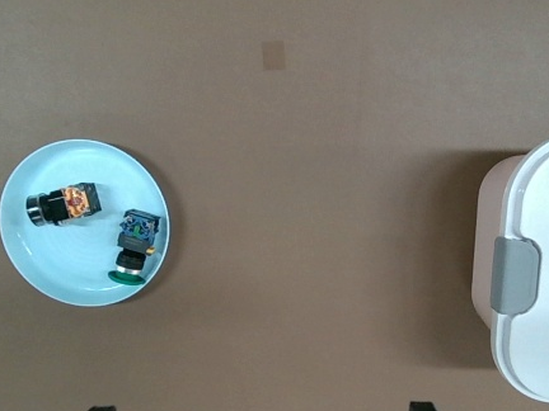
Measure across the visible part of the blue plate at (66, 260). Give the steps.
Real span ~ 18.3 cm
Opposite edges: (84, 140), (84, 305)
Apparent span = 305 - 140 = 165 px
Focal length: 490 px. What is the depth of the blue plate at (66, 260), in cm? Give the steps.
Distance = focal length * real span / apparent span = 490 * 18.3 / 165 = 54.3 cm
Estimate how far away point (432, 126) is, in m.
0.538
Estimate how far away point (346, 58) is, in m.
0.525
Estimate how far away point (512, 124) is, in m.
0.538
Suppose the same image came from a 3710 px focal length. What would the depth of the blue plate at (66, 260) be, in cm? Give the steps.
Distance = focal length * real span / apparent span = 3710 * 18.3 / 165 = 411.5 cm
